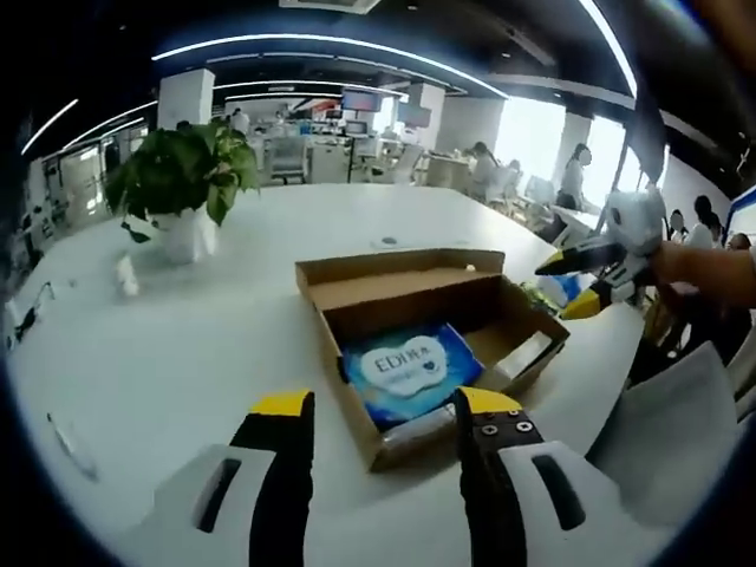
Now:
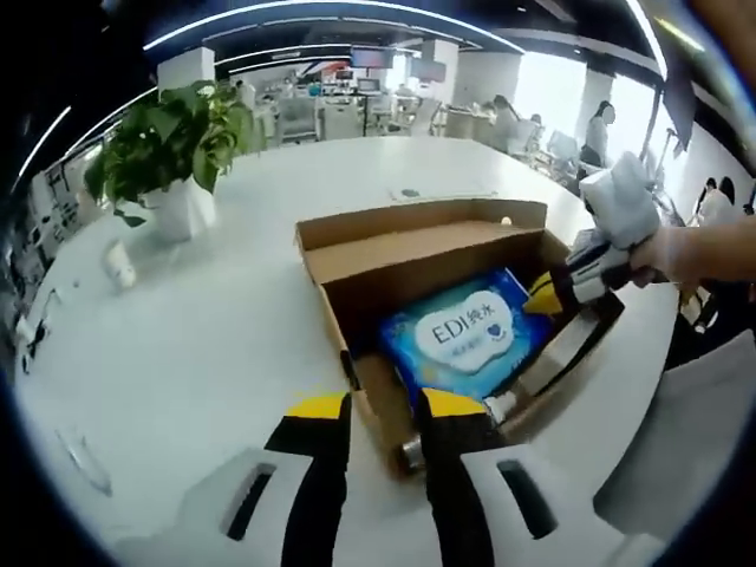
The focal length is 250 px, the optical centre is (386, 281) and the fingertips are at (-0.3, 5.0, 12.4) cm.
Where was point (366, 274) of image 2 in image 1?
[355, 306]
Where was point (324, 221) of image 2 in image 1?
[321, 263]
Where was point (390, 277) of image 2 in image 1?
[372, 309]
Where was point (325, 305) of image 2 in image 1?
[323, 327]
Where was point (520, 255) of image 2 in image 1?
[478, 296]
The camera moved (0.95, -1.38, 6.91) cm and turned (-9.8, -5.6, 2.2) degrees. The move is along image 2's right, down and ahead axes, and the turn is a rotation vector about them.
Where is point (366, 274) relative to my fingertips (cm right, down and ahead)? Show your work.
Same point in image 1: (355, 306)
Lens distortion: small
Corrected for the turn = (355, 306) rotated by (9.8, 5.6, -2.2) degrees = (380, 264)
Disparity in x = 380 - 366 = 14 px
Pixels from centre = 380 - 386 = -6 px
Depth = (focal length * move right - pixels from centre * move ahead) / disparity = (250 * 0.95 - (-6) * 6.91) / 14 = (237.5 - (-41.46)) / 14 = 278.96 / 14 = 19.9 cm
Right of the camera = (x - centre x) * depth / focal length = (366 - 386) * 19.9 / 250 = -1.6 cm
Down from the camera = (y - centre y) * depth / focal length = (274 - 281) * 19.9 / 250 = -0.6 cm
Offset = (right, down, depth) - fingertips = (-1.6, -0.6, 19.9) - (-0.3, 5.0, 12.4) = (-1.3, -5.6, 7.5) cm
If I closed now, would that point be between the fingertips? no
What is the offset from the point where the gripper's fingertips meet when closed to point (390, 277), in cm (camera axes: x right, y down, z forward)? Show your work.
Same point in image 1: (372, 309)
Lens distortion: too large to triangulate
Depth ≈ 21.7 cm
Right of the camera = (x - centre x) * depth / focal length = (390 - 386) * 21.7 / 250 = 0.3 cm
Down from the camera = (y - centre y) * depth / focal length = (277 - 281) * 21.7 / 250 = -0.3 cm
Offset = (right, down, depth) - fingertips = (0.3, -0.3, 21.7) - (-0.3, 5.0, 12.4) = (0.6, -5.3, 9.3) cm
If I closed now, would that point be between the fingertips? no
